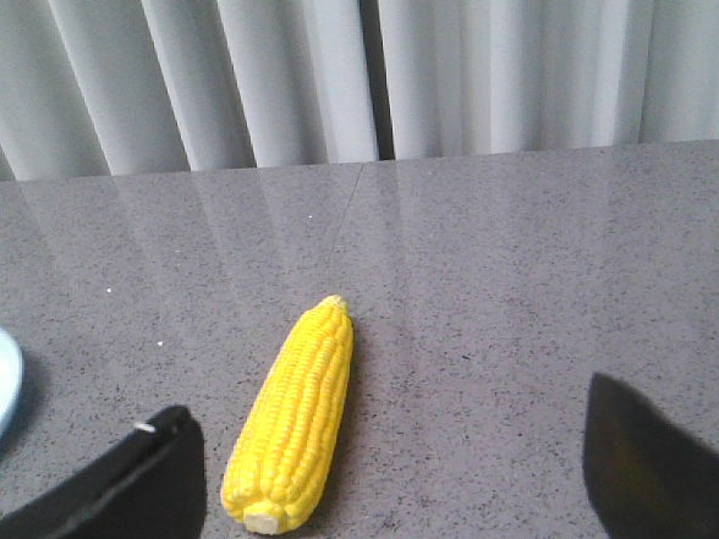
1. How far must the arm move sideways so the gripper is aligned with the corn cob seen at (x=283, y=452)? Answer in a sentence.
The lateral shift required before the jaws line up with the corn cob seen at (x=283, y=452) is 2.2 inches to the left.
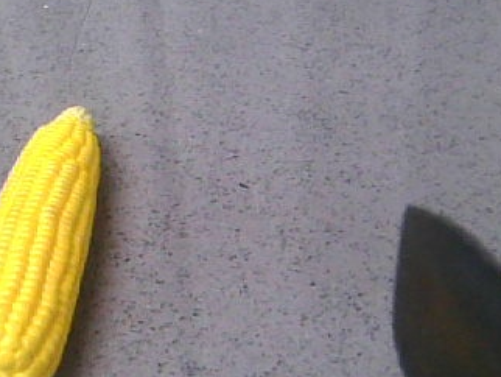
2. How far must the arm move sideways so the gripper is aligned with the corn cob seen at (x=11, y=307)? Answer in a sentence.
The lateral shift required before the jaws line up with the corn cob seen at (x=11, y=307) is 2.2 inches to the left.
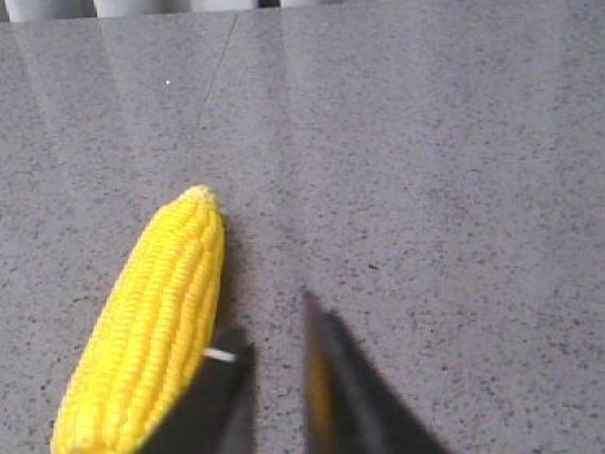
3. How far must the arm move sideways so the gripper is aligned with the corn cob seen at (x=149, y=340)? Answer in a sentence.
The lateral shift required before the jaws line up with the corn cob seen at (x=149, y=340) is 2.1 inches to the left.
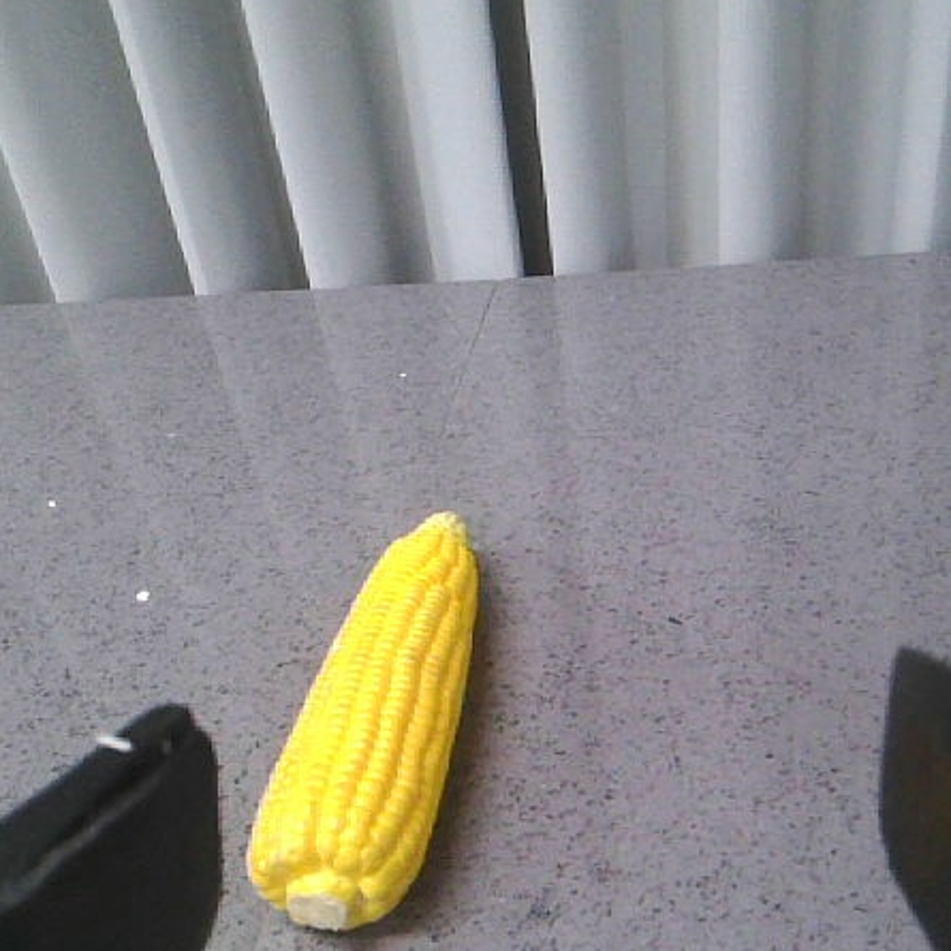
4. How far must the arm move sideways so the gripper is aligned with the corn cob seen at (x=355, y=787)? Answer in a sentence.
The lateral shift required before the jaws line up with the corn cob seen at (x=355, y=787) is 2.2 inches to the left.
